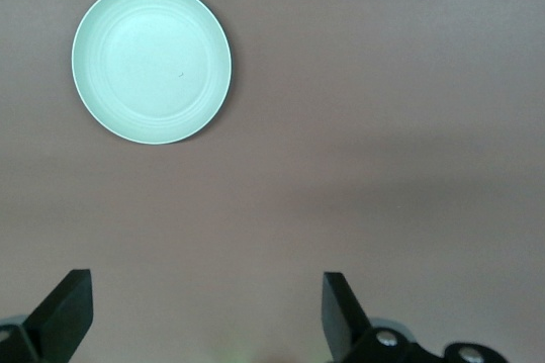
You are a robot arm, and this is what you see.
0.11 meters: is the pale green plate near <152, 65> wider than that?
yes
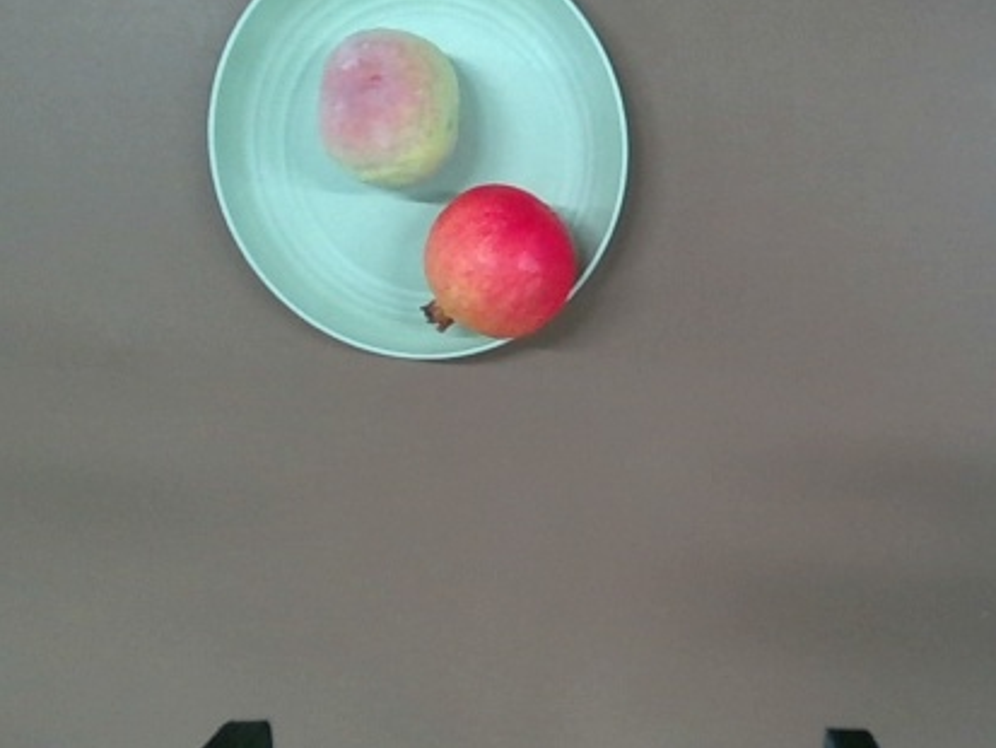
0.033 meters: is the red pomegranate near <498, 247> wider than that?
yes
